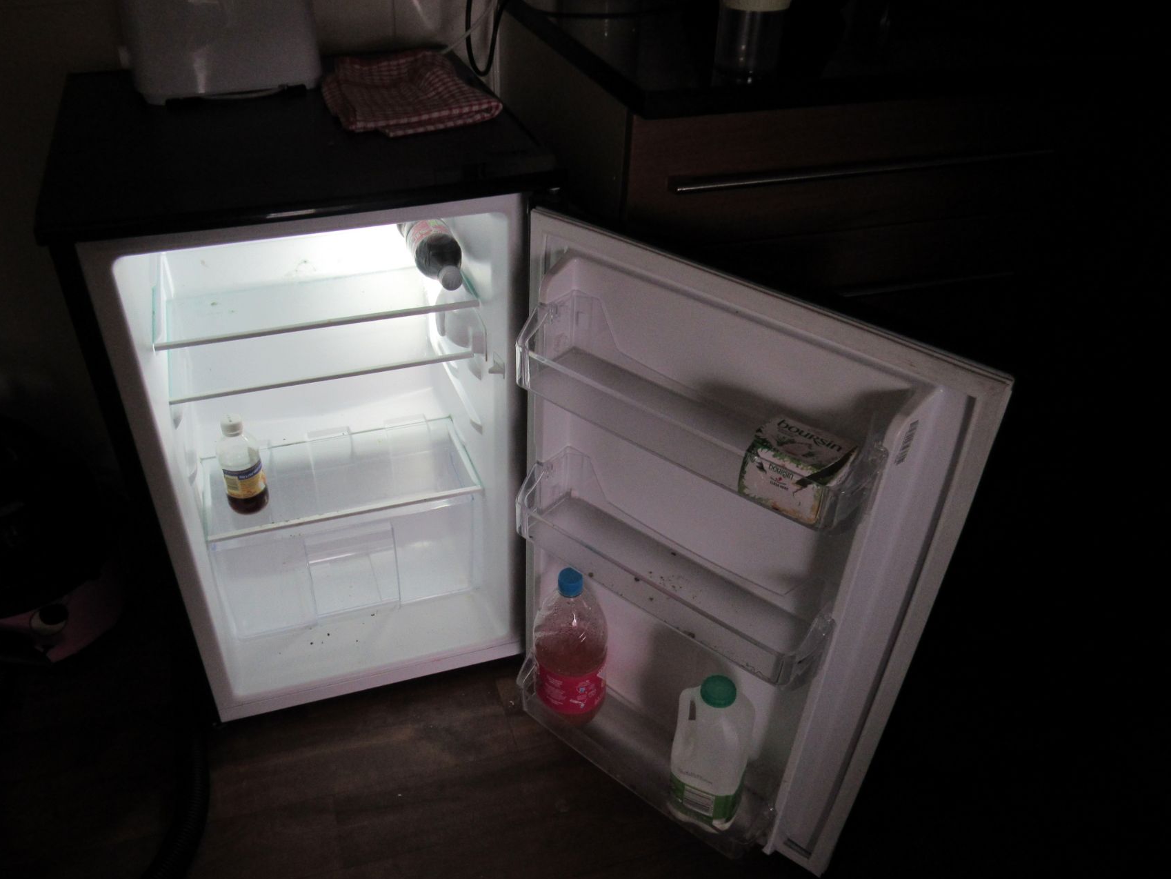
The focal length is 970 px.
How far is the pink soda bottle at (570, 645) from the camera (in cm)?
154.7
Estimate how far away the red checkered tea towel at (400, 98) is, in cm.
141.2
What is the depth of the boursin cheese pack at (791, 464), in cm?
98.5
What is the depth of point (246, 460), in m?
1.494
